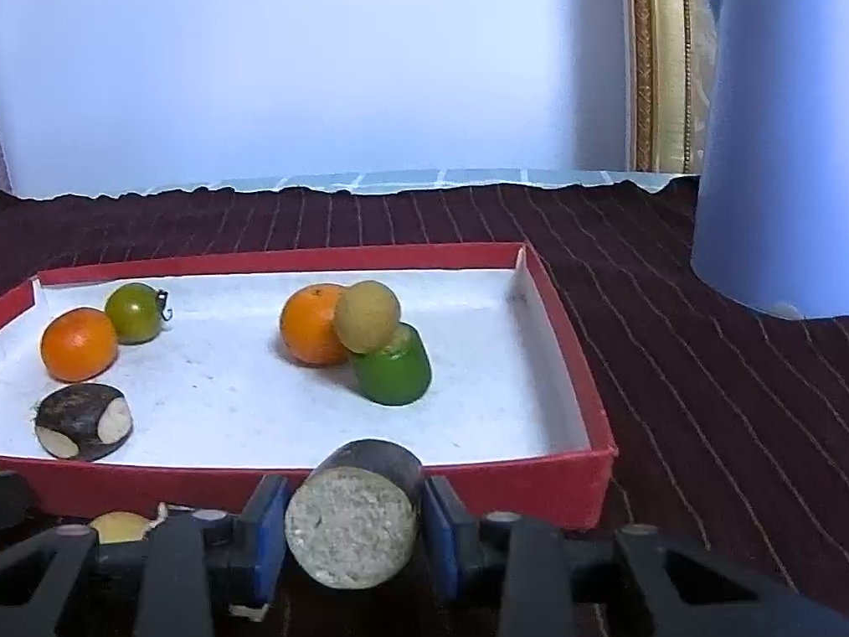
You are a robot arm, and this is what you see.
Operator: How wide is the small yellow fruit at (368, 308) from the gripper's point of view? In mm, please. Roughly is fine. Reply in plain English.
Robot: For the small yellow fruit at (368, 308), the width is 27 mm.
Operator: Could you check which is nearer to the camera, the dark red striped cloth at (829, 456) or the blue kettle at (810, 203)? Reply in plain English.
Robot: Between the blue kettle at (810, 203) and the dark red striped cloth at (829, 456), the nearer to the camera turns out to be the dark red striped cloth.
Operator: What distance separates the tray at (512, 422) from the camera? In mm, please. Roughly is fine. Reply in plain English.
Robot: From the viewpoint of this photo, the tray at (512, 422) is 250 mm away.
